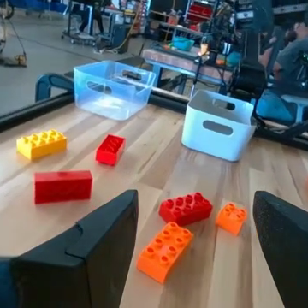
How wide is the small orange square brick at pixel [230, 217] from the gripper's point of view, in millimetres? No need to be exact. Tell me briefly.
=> Something like 34 mm.
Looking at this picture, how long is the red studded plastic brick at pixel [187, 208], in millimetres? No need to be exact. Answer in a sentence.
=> I make the red studded plastic brick at pixel [187, 208] about 68 mm.
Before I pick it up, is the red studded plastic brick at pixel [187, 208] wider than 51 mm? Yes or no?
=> No.
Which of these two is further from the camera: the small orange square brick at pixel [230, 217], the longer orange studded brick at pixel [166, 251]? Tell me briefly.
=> The small orange square brick, by depth.
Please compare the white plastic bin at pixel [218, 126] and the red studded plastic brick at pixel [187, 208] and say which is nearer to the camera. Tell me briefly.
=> The red studded plastic brick.
